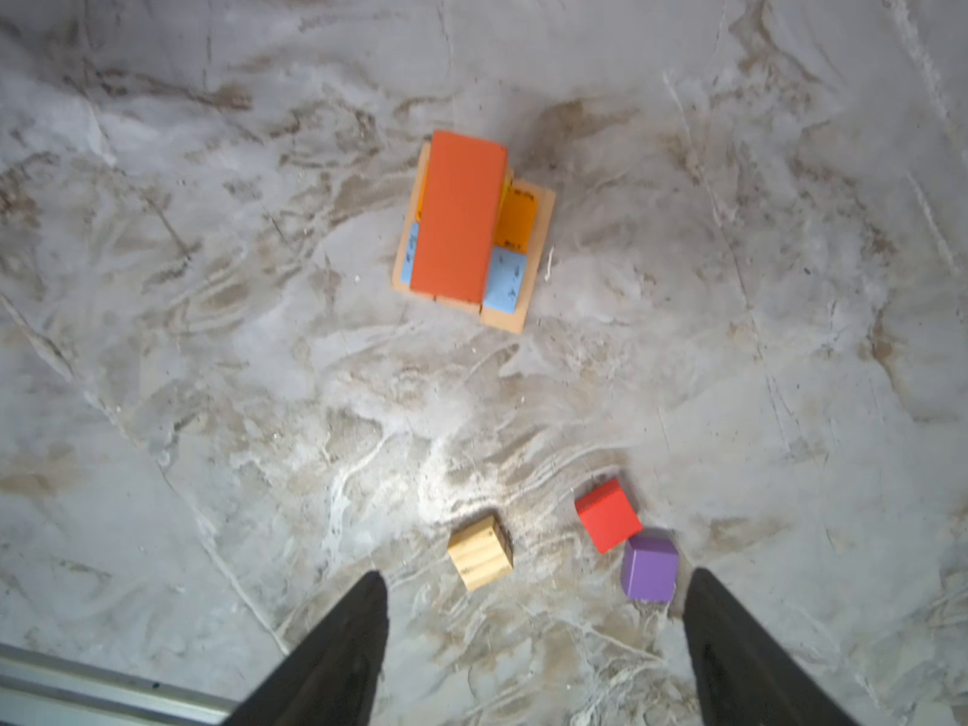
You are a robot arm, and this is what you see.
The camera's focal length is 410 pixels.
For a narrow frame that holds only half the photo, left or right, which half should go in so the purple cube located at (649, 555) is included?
right

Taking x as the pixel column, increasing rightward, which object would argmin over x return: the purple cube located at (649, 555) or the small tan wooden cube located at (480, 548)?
the small tan wooden cube

